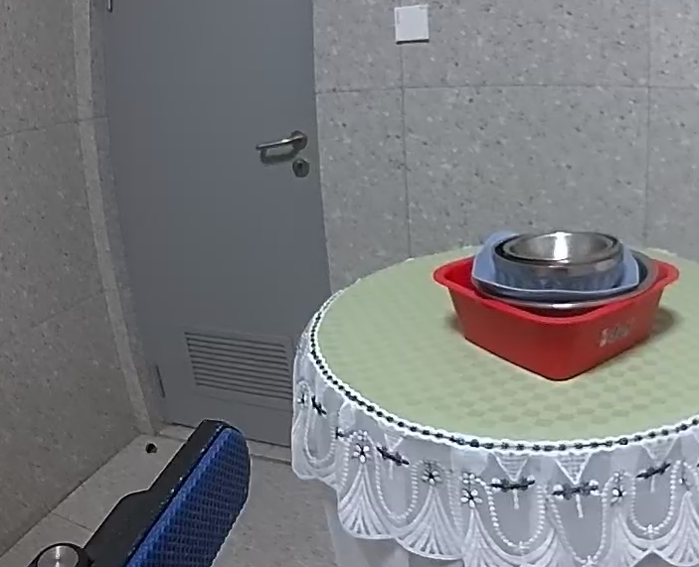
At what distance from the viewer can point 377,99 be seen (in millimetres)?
1459

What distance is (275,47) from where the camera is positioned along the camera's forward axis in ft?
5.14

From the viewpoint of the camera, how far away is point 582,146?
1.32m

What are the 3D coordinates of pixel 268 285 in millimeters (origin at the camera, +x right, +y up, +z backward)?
(-240, -8, -1833)

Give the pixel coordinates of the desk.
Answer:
[401, 365]

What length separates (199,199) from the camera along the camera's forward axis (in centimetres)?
181.6

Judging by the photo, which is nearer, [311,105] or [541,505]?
[541,505]

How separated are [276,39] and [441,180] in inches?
23.24

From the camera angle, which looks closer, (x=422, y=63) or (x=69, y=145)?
(x=422, y=63)

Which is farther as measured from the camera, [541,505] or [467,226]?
[467,226]

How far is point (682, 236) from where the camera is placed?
4.235ft

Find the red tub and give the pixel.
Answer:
(560, 341)

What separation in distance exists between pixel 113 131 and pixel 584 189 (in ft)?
4.75

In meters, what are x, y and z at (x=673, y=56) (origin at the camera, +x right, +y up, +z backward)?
(0.698, 0.506, -1.167)

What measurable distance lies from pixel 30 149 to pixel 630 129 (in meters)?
1.75

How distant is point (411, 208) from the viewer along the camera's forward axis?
4.969 feet

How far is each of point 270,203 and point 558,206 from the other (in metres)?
0.79

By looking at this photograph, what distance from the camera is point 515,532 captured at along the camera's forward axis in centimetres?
47.7

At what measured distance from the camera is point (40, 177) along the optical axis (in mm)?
1827
